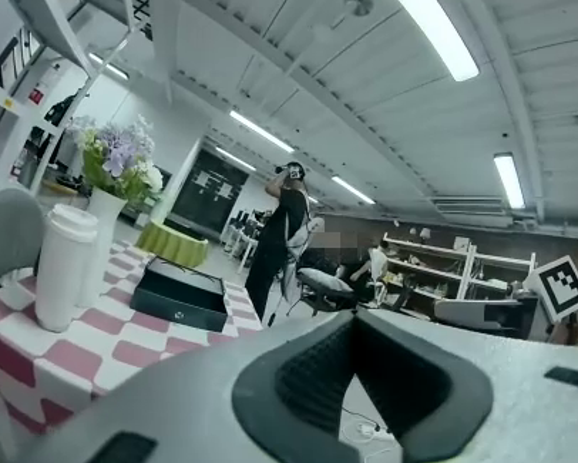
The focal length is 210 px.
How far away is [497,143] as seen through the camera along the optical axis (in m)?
1.573

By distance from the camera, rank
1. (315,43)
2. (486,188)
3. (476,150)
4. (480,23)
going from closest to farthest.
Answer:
(480,23)
(315,43)
(476,150)
(486,188)

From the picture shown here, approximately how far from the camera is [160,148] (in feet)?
14.053

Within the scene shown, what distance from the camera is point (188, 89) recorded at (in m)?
3.512

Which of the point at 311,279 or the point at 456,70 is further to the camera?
the point at 311,279

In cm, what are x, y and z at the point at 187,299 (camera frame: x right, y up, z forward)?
(-31.4, -20.8, 65.9)

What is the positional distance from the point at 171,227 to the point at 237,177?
12.779 ft

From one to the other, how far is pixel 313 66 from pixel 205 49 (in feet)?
5.775

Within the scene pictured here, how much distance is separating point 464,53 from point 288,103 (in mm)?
2661

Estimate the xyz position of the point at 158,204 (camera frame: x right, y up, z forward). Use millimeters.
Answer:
(-2797, 509, 4496)

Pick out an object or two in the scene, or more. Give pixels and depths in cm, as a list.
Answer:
- box (182,294): 65.2 cm

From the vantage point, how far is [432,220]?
388.7 cm

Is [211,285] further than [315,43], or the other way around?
[315,43]

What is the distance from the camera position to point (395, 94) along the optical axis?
1.855 metres

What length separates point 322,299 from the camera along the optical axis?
2.972 m

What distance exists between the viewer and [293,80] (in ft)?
7.039

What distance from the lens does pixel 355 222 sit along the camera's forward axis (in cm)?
498.0

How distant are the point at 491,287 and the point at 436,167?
6.999 feet
